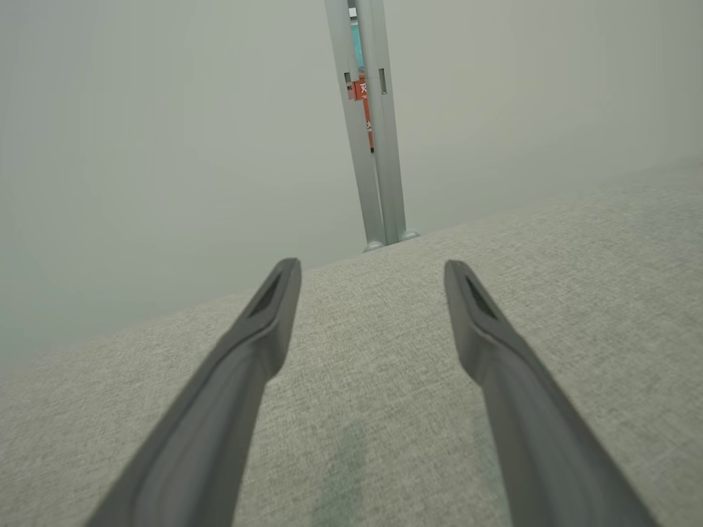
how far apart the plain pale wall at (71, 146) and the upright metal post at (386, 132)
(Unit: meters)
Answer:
0.421 m.
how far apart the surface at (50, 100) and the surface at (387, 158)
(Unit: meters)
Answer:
0.444 m.
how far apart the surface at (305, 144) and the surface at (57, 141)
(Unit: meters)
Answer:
0.308 m.
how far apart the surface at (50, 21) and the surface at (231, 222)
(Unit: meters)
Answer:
0.305 m.
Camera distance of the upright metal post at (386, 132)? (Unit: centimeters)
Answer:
54.6 cm.
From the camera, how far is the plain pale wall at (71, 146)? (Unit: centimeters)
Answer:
43.1 cm.
